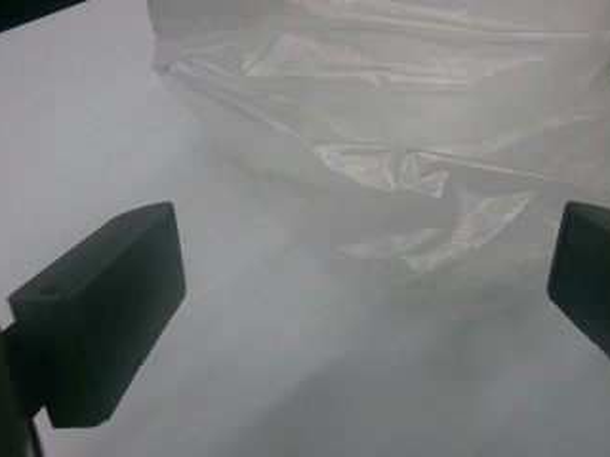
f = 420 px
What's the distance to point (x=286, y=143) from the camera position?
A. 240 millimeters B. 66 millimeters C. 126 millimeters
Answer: C.
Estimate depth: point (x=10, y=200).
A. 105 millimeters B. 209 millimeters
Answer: B.
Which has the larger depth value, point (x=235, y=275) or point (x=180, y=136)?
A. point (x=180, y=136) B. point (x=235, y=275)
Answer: A.
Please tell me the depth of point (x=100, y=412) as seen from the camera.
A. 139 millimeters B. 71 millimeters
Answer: B.
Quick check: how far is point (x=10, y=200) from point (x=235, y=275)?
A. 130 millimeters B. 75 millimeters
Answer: A.
